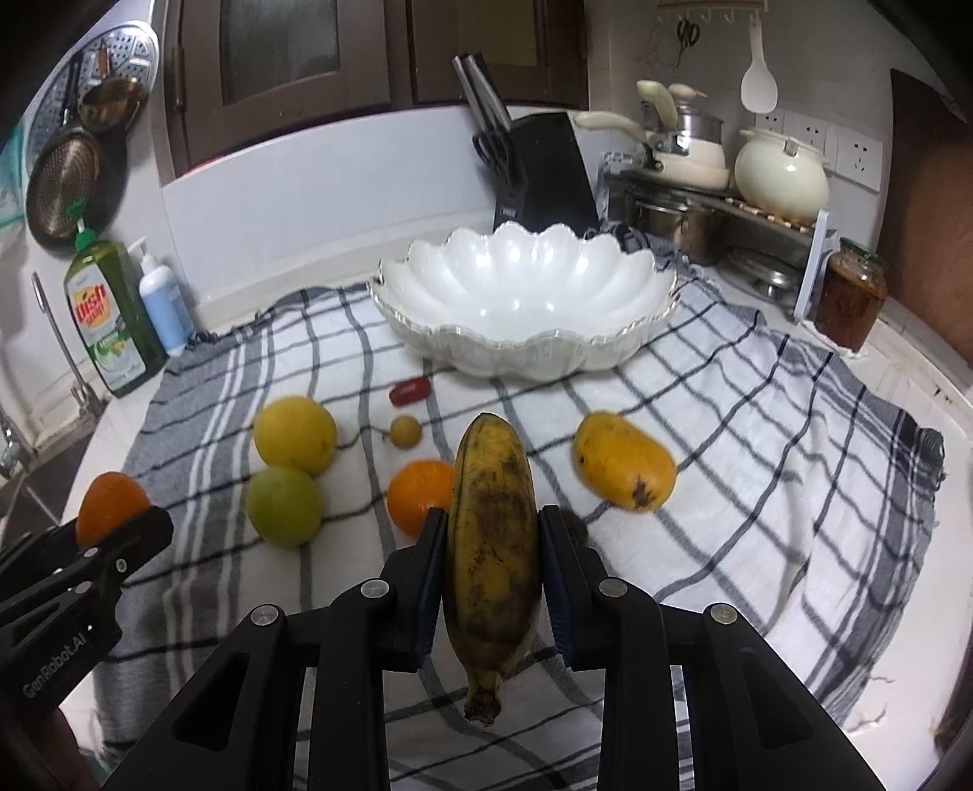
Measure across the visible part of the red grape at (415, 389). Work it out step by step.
Actual size ≈ 3.3 cm
Edges: (389, 398), (430, 385)
Apparent size = √((430 − 389)² + (398 − 385)²) = 43 px
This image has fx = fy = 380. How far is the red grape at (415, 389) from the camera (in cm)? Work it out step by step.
Depth = focal length × actual size / apparent size = 380 × 3.3 / 43 = 29.2 cm
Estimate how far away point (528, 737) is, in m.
0.12
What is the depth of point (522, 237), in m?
0.42
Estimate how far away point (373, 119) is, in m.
0.40
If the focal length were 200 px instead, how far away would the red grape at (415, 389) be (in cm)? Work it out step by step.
Depth = focal length × actual size / apparent size = 200 × 3.3 / 43 = 15.3 cm
